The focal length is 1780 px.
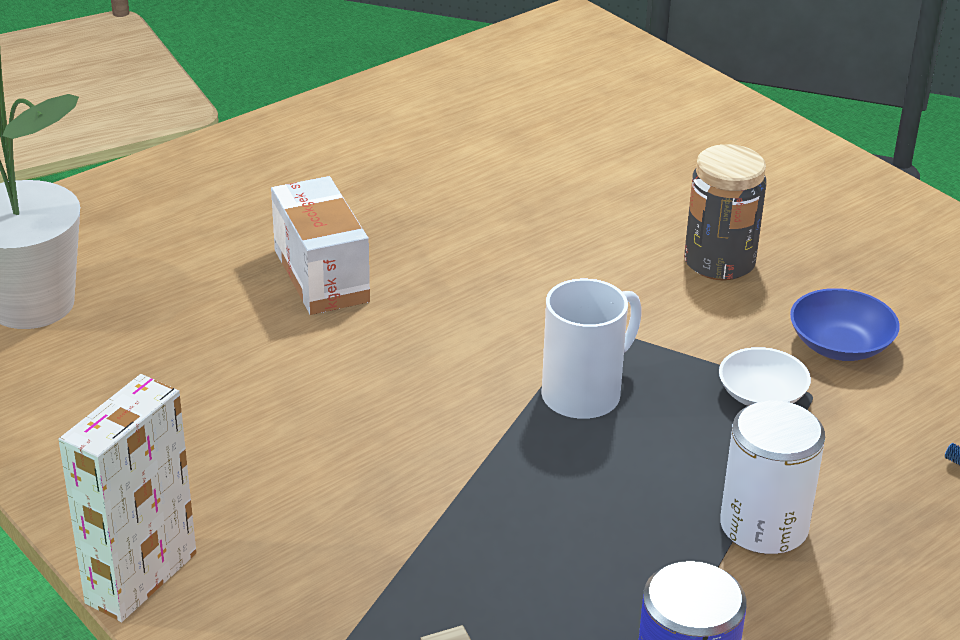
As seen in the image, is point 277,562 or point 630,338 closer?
point 277,562

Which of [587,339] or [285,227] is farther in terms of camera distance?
[285,227]

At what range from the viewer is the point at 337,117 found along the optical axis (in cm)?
203.3

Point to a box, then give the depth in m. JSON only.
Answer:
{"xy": [129, 496], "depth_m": 1.347}

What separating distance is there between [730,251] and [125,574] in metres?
0.698

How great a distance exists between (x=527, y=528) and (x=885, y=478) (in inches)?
12.67

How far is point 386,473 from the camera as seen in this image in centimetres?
154.4

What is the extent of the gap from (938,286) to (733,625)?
64.8cm

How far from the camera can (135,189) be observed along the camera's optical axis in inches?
74.92

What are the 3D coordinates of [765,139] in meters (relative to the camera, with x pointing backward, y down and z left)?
(-2.011, -0.204, -0.322)

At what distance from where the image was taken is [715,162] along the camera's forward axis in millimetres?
1736

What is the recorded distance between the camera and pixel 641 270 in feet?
5.902

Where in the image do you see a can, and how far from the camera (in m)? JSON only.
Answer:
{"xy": [771, 477], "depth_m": 1.414}

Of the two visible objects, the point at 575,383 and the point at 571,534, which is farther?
the point at 575,383

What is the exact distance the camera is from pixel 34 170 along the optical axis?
2.597 meters

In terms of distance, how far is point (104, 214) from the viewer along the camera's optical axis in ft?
6.112

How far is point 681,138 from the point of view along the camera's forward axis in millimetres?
2010

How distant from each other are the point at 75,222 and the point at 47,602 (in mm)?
1012

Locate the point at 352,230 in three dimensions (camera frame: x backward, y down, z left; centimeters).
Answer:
(-170.9, -8.6, 12.2)
